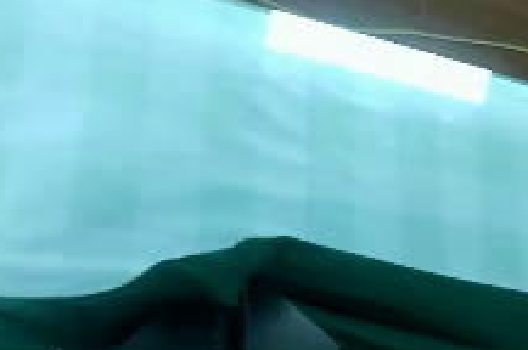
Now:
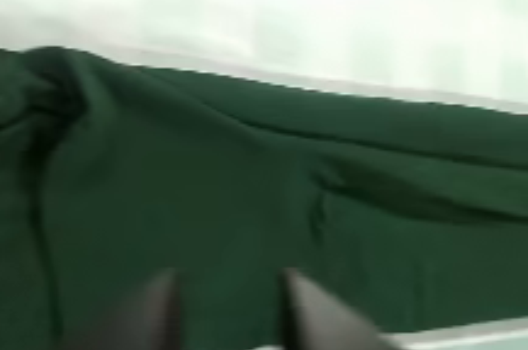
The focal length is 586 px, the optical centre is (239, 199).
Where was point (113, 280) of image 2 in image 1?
out of view
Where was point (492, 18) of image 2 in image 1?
out of view
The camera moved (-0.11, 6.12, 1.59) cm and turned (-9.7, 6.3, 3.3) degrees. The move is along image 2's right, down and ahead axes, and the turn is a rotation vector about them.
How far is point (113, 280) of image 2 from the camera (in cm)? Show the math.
In image 1: out of view, so can't triangulate
Depth by eye ≈ 31.6 cm
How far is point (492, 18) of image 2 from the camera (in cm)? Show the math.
In image 1: out of view, so can't triangulate
Depth by eye ≈ 47.8 cm
